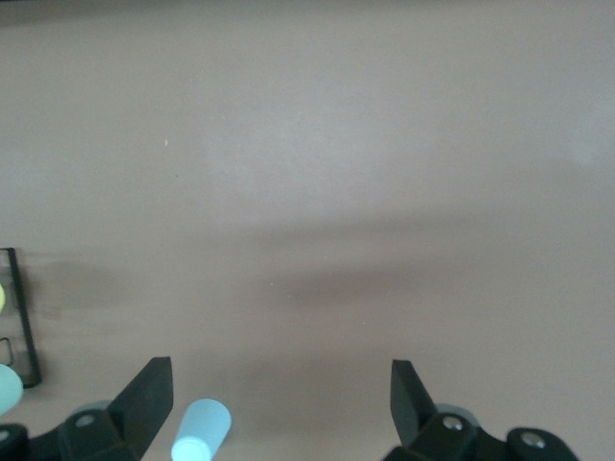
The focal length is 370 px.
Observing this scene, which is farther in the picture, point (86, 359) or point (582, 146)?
point (86, 359)

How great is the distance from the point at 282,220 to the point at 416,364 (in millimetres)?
309

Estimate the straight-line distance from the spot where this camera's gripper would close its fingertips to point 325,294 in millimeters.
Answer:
410

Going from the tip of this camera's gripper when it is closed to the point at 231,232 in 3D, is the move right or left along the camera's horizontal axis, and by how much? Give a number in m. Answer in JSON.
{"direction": "left", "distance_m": 0.108}

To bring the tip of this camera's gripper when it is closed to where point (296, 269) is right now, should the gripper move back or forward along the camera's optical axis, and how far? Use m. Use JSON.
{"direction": "forward", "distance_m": 0.403}

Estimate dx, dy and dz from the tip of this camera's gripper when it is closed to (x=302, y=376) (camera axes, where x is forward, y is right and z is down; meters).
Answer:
(0.427, -0.001, 0.170)

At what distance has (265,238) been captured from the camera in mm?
561

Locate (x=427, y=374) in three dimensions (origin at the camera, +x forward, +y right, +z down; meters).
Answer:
(0.586, 0.186, 0.225)

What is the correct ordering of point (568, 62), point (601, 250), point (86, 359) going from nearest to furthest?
point (568, 62) → point (601, 250) → point (86, 359)

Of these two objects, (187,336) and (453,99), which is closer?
(453,99)

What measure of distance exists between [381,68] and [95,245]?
500mm

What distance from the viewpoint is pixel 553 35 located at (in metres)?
0.514

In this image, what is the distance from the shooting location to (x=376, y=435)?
0.603 meters

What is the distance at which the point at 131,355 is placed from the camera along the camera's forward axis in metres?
0.591

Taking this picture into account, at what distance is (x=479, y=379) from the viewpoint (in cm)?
58.6

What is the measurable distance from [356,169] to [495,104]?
0.219m

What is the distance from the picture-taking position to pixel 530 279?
0.562 m

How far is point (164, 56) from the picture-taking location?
0.527 m

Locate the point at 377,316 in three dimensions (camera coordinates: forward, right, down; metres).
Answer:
(0.574, 0.104, 0.131)

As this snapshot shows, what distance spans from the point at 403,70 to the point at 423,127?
0.084 meters

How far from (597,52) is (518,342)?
0.435 m

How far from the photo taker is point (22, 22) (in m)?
0.524

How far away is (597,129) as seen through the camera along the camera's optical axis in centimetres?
53.0

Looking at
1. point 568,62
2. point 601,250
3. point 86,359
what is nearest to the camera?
point 568,62

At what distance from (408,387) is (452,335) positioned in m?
0.503

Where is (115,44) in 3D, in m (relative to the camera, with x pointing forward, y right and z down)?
(0.526, -0.277, -0.268)
